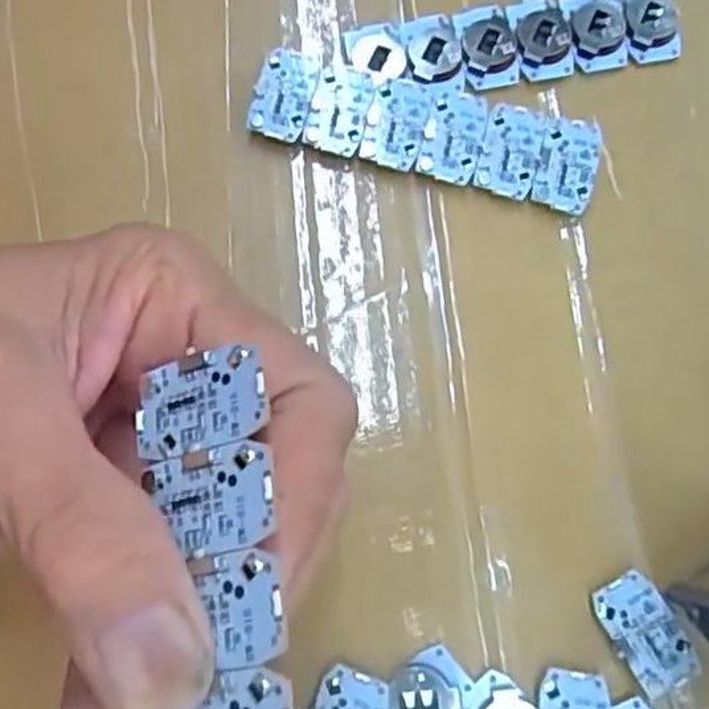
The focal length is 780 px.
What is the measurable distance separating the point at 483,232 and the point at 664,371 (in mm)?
68

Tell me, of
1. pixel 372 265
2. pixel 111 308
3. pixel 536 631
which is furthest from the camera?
pixel 372 265

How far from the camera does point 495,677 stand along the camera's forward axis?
0.206m

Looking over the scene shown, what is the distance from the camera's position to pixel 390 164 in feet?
0.797

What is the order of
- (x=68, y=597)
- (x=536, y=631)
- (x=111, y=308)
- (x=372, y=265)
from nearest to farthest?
1. (x=68, y=597)
2. (x=111, y=308)
3. (x=536, y=631)
4. (x=372, y=265)

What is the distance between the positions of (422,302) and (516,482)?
0.059 metres

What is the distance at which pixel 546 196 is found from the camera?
24.2 centimetres

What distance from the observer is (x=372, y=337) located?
0.764 ft

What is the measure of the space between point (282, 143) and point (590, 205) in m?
0.097

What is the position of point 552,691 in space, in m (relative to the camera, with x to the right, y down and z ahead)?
(0.051, 0.087, 0.203)

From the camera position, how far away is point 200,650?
0.398 feet

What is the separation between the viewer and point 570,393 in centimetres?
23.4

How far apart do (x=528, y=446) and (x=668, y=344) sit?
5.4 cm

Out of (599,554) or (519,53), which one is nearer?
(599,554)

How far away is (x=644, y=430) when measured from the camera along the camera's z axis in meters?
0.233

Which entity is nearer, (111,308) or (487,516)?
(111,308)

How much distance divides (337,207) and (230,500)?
0.131m

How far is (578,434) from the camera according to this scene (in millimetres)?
232

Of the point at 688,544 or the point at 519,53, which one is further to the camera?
the point at 519,53

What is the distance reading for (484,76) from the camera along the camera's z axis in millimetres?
252

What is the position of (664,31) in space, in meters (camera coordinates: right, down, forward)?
(0.100, -0.105, 0.257)

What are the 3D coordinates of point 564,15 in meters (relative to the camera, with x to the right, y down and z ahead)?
(0.068, -0.111, 0.258)

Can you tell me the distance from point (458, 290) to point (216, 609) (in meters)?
0.135
